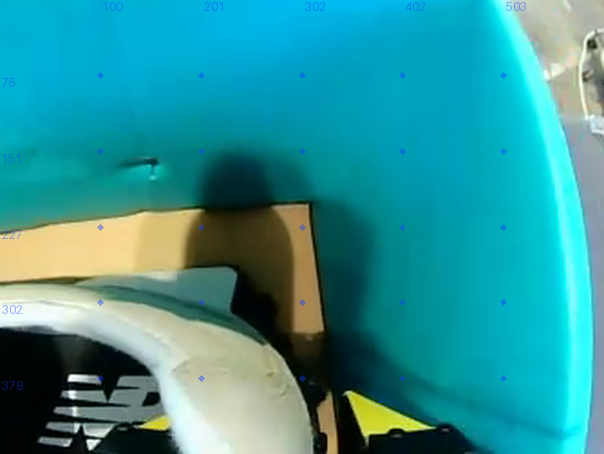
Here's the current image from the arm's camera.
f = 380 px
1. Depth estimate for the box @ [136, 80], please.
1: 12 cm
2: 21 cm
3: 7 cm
3: 7 cm
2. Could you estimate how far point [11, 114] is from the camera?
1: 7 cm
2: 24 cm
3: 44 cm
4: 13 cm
1: 7 cm
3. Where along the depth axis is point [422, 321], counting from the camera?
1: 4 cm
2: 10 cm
2: 10 cm
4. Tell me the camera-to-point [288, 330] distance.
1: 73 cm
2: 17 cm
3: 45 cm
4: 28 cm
2: 17 cm
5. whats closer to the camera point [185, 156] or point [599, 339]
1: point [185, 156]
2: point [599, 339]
1: point [185, 156]
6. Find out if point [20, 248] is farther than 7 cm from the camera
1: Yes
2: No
1: Yes
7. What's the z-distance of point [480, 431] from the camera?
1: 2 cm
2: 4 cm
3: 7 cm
3: 7 cm
